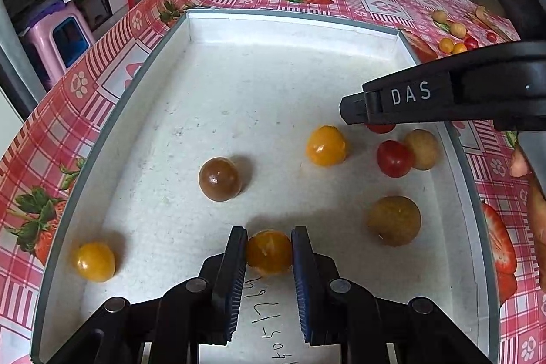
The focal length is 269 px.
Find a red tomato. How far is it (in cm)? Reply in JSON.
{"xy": [394, 158], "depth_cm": 14.3}
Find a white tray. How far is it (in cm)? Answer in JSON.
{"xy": [294, 72], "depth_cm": 21.1}
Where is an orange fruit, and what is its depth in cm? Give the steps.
Location: (268, 252)
Edges: (268, 229), (268, 275)
Size in the image = 275 - 229 = 46 px
True size ≈ 2.0 cm
Depth = focal length · true size / size in the image = 269 · 2.0 / 46 = 11.7 cm
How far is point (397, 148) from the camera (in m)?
0.145
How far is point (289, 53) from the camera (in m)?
0.230
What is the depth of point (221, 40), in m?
0.239
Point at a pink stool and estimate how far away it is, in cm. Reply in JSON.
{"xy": [59, 35], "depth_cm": 83.3}
